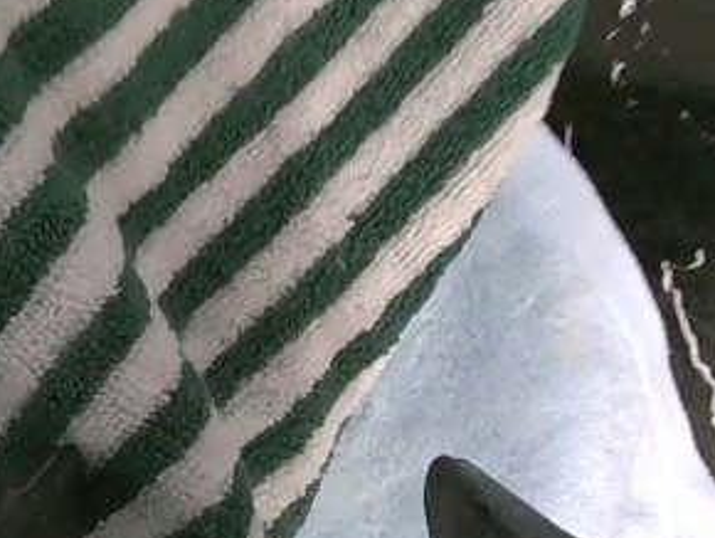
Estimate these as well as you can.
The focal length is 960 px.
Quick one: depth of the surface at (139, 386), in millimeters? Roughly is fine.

around 140 millimeters

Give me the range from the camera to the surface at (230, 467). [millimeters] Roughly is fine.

around 147 millimeters

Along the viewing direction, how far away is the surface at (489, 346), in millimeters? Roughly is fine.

around 195 millimeters

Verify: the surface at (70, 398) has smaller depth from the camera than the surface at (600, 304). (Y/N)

Y

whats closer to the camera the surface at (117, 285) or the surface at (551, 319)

the surface at (117, 285)

